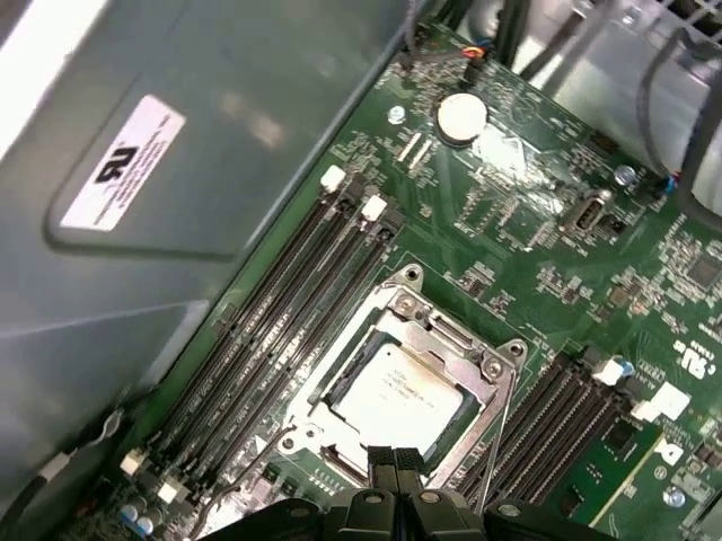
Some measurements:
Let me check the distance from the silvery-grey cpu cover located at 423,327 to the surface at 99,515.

175 mm

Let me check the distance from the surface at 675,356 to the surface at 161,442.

229 mm

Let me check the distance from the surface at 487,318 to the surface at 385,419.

62 mm

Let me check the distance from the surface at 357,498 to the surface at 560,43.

211 mm

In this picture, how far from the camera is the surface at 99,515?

207 mm

